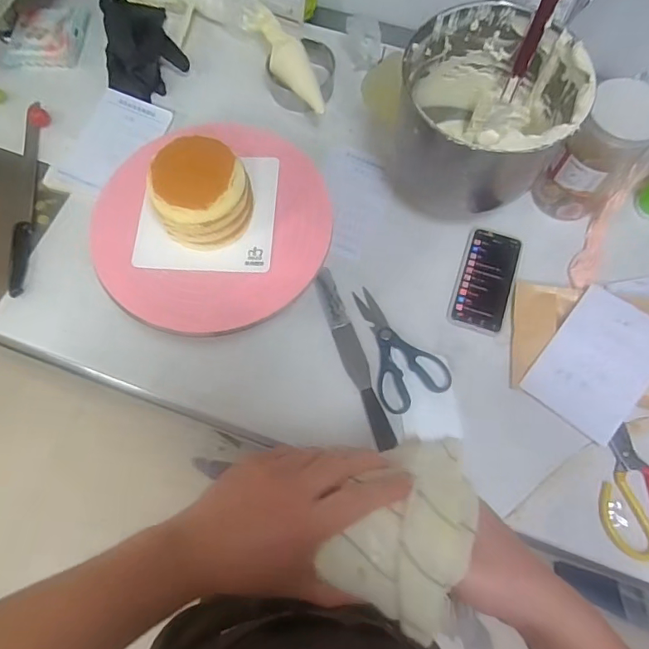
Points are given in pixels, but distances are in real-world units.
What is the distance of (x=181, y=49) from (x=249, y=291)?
550 millimetres

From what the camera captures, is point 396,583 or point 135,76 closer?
point 396,583

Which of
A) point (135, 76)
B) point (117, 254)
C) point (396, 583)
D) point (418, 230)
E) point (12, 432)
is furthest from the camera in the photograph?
point (12, 432)

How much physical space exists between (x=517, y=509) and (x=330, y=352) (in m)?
0.321

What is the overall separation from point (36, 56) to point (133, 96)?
193 mm

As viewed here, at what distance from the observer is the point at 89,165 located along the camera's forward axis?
2.513ft

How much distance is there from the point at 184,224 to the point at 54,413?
1334 millimetres

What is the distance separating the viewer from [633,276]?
2.459 feet

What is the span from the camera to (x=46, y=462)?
1.498 m

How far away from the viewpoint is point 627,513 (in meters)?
0.597

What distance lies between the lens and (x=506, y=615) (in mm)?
318

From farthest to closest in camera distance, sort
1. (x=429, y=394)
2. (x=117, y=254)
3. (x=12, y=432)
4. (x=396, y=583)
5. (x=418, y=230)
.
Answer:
(x=12, y=432) → (x=418, y=230) → (x=429, y=394) → (x=117, y=254) → (x=396, y=583)

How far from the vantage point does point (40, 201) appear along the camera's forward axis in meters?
0.747

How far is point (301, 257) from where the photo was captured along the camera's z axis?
563 millimetres

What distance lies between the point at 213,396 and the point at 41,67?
0.659m

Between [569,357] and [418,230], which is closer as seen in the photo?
[569,357]

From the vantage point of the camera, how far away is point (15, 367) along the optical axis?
1577 millimetres

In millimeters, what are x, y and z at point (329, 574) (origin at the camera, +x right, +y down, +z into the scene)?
(3, 171, 323)

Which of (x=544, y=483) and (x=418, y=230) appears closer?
(x=544, y=483)

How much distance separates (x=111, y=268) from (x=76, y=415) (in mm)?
1191

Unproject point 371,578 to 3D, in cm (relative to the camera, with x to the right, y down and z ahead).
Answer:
(3.2, 17.2, 31.9)

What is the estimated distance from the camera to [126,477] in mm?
1449

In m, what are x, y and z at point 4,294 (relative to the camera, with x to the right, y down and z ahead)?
(-0.464, -0.043, 0.687)
